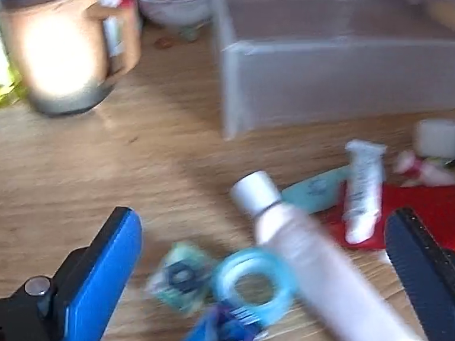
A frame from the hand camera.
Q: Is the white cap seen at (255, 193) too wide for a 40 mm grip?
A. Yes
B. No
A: B
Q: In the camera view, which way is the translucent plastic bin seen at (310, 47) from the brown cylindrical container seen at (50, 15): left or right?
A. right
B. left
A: A
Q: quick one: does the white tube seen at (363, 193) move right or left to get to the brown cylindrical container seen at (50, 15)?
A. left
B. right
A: A
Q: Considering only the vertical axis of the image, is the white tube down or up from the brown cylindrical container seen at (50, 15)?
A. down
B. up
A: A
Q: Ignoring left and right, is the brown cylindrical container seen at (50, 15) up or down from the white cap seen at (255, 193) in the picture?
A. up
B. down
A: A
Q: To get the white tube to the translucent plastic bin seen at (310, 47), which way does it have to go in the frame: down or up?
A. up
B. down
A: A
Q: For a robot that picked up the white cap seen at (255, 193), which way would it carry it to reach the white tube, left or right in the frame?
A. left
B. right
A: B
